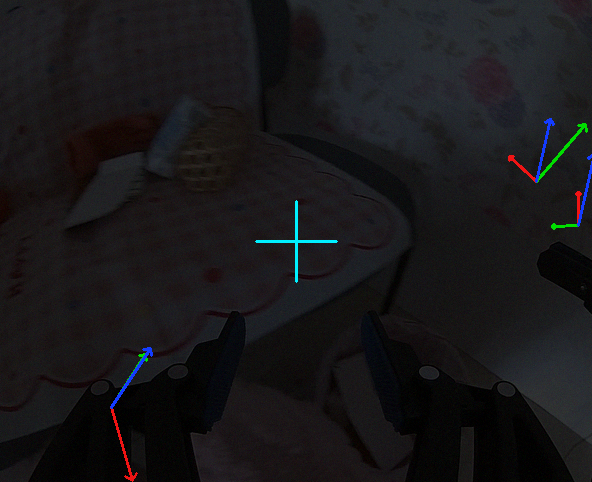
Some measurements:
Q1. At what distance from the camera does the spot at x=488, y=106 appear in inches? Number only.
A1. 16.3

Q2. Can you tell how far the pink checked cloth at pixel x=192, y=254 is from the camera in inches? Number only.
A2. 9.2

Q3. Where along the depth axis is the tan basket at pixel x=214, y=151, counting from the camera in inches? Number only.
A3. 11.1

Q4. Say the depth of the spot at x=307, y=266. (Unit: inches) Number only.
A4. 9.7

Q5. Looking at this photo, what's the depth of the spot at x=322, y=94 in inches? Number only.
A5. 26.7

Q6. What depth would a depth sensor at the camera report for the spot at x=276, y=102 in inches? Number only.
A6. 31.3

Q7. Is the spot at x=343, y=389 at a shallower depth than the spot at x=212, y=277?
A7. No

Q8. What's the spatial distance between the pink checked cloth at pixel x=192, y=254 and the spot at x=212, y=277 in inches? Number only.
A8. 1.3

